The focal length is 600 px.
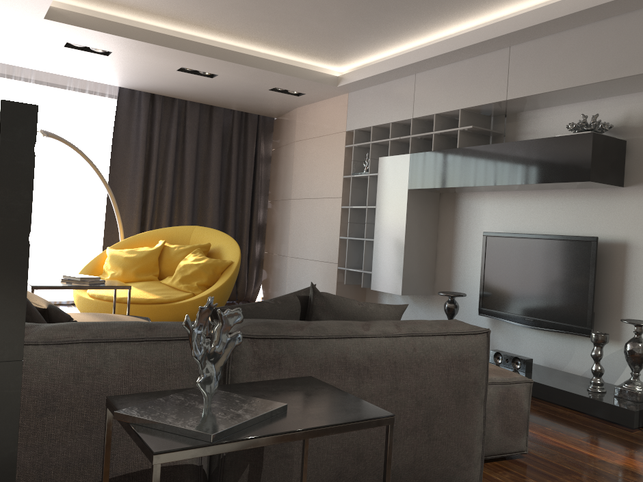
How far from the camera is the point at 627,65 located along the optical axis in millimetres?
3493

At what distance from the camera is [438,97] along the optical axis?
16.6 ft

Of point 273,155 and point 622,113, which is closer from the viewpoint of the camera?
point 622,113

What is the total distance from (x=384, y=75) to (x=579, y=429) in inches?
140

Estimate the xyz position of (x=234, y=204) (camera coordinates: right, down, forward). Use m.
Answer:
(-1.11, -0.47, 8.04)

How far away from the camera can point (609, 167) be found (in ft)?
12.4

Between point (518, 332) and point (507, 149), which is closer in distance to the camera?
point (507, 149)

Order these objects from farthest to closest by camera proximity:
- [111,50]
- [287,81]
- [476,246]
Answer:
1. [287,81]
2. [111,50]
3. [476,246]

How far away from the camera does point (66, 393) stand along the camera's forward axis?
180 centimetres

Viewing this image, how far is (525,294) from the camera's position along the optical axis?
4.43 meters

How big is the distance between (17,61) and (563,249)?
5.45m

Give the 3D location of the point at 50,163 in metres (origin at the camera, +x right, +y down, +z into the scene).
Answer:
(-3.00, -0.87, 7.16)

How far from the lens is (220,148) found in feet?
25.8

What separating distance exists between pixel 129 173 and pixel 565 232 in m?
5.08

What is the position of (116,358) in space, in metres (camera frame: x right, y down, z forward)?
(-0.60, 0.35, 1.87)

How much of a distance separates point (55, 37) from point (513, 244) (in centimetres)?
413

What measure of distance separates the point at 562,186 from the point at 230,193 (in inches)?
191

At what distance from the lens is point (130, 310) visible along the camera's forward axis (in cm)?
529

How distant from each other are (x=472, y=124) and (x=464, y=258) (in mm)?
1177

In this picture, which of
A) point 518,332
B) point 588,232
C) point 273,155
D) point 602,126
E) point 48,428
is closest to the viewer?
point 48,428

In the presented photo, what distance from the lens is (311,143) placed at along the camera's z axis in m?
6.98

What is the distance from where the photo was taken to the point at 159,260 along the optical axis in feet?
19.6

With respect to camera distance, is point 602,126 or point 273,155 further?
point 273,155
